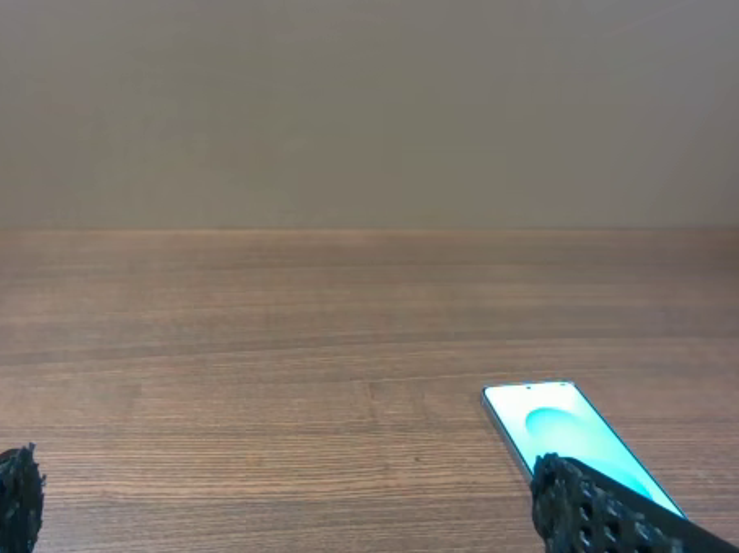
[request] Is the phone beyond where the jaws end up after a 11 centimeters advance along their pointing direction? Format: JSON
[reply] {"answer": true}
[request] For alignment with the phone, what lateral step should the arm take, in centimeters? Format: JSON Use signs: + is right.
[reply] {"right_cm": 16.4}
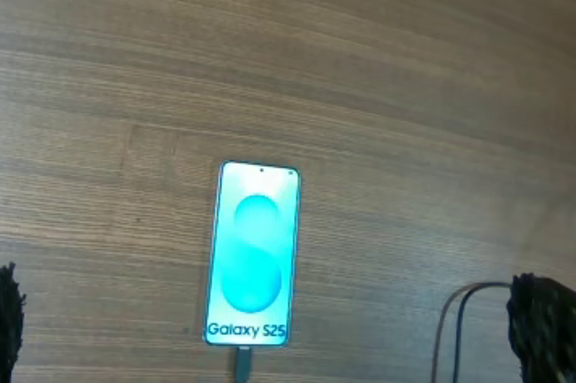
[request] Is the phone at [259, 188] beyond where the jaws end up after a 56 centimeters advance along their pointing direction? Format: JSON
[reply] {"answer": false}
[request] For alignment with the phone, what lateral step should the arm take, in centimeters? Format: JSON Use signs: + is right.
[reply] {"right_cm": -1.4}
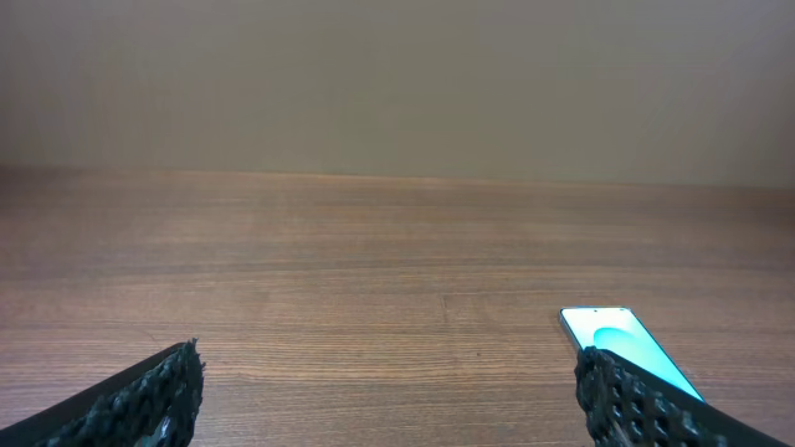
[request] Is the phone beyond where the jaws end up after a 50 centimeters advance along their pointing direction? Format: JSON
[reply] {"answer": false}
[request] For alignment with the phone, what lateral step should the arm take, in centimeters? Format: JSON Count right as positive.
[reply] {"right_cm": 18.2}
